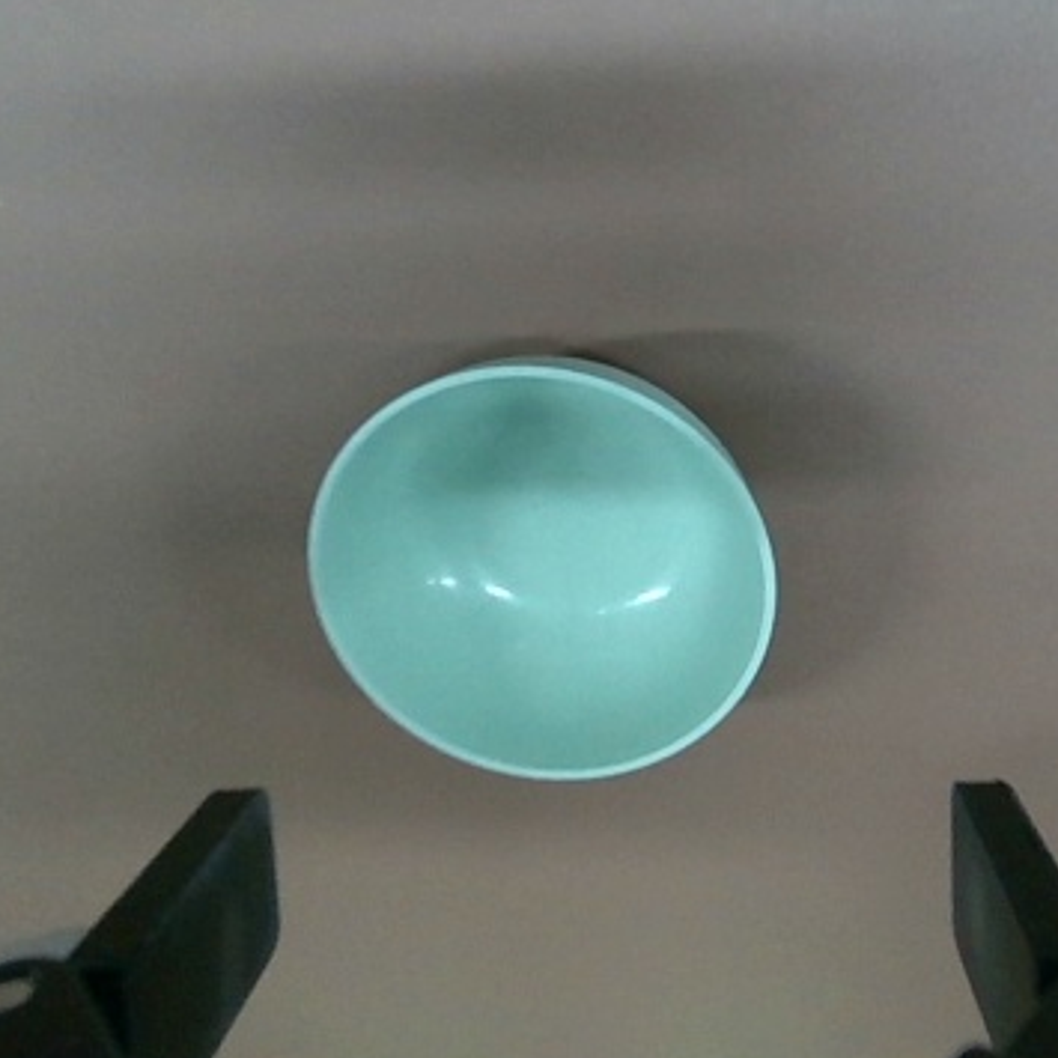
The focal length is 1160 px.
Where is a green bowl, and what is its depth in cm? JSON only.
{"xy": [543, 570], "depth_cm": 37.9}
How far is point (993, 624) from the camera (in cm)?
37.7
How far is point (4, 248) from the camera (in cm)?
36.0
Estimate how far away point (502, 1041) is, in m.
0.466
